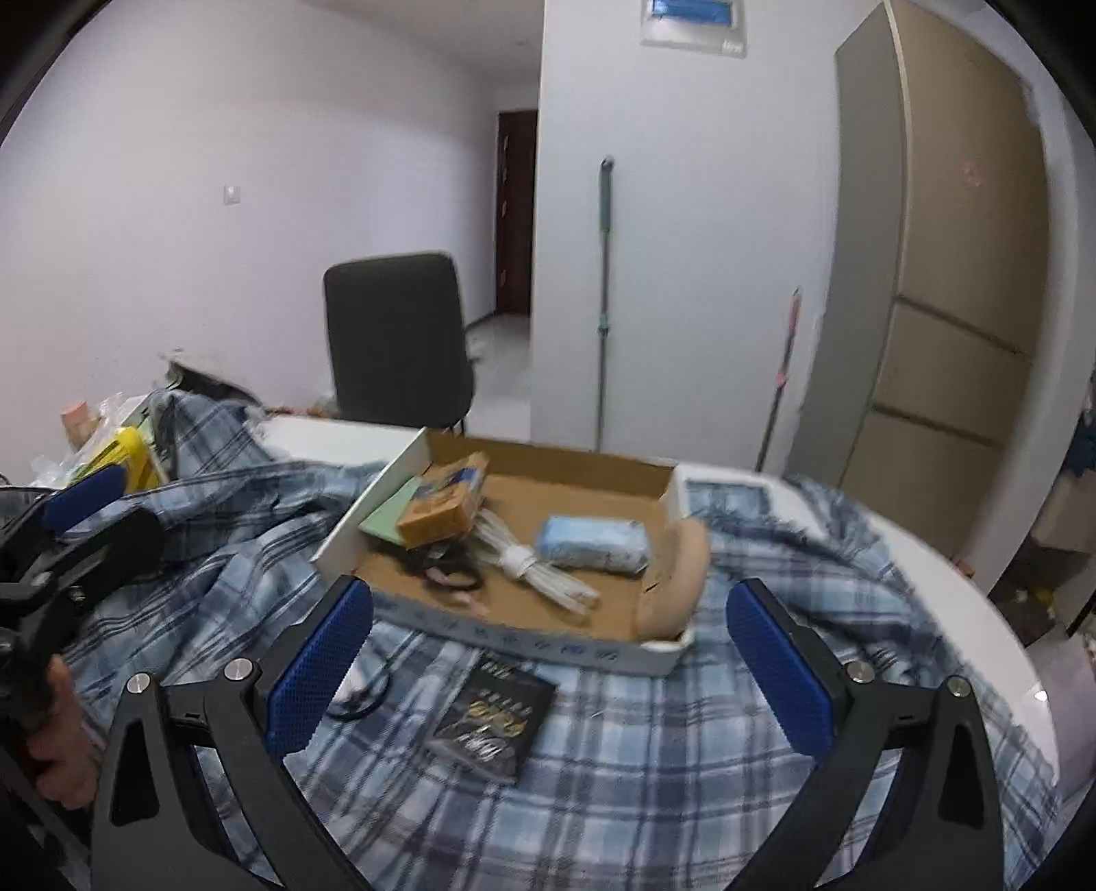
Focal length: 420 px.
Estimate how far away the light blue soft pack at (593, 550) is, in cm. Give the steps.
Physical span ≈ 3.9 cm
Endpoints: (591, 569), (597, 517)
Span in pixels = √((597 − 591)² + (569 − 517)²) = 52 px
Depth = focal length × physical span / span in pixels = 420 × 3.9 / 52 = 31.5 cm
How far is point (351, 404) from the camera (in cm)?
110.1
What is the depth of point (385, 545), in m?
0.318
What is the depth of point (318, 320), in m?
1.944
